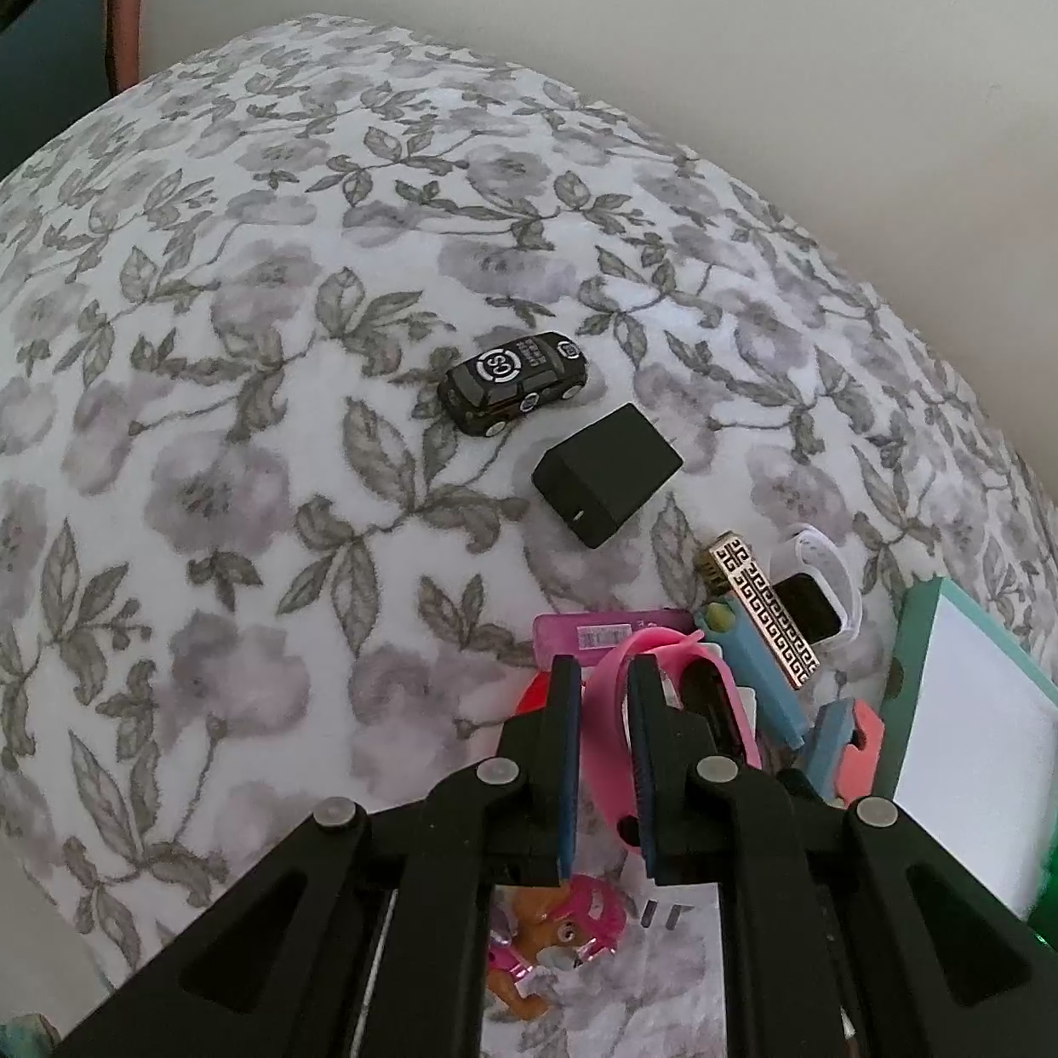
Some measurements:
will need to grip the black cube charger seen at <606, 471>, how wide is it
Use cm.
4.0
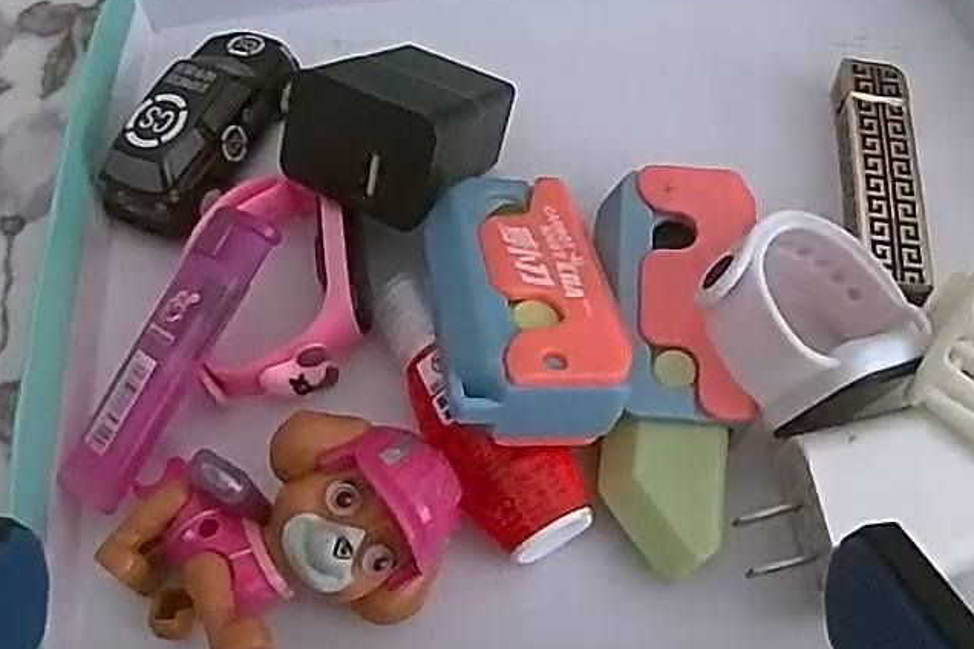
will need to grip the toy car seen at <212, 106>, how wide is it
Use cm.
3.4
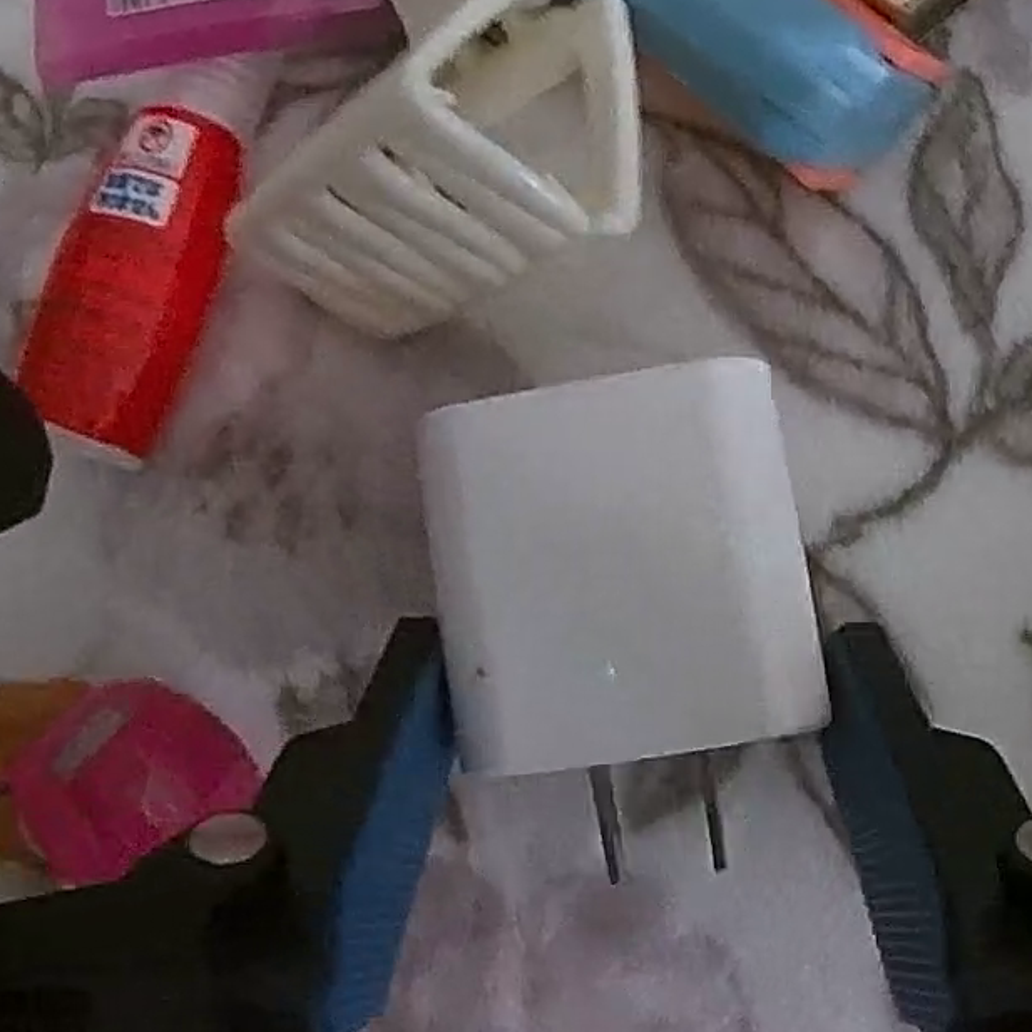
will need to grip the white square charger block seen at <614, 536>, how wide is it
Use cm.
4.0
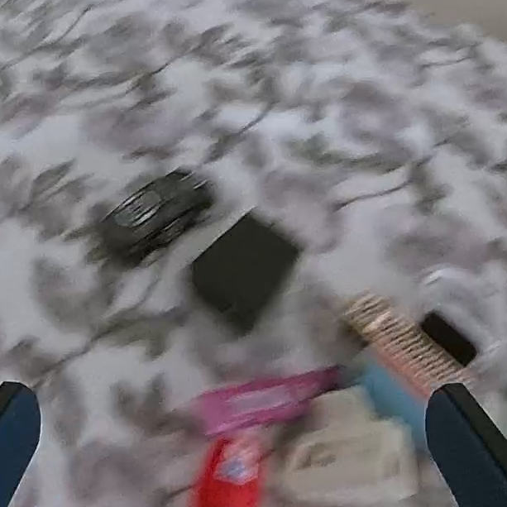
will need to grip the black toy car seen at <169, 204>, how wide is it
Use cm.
3.3
